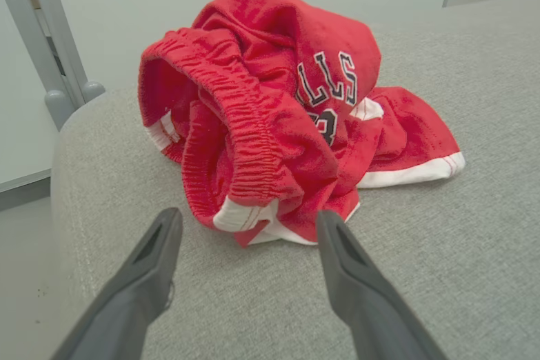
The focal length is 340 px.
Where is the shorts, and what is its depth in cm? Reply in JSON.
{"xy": [272, 103], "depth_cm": 15.4}
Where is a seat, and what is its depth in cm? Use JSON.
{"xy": [519, 254], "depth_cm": 16.7}
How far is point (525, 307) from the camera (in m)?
0.148
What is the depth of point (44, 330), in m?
0.532
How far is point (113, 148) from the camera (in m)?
0.290
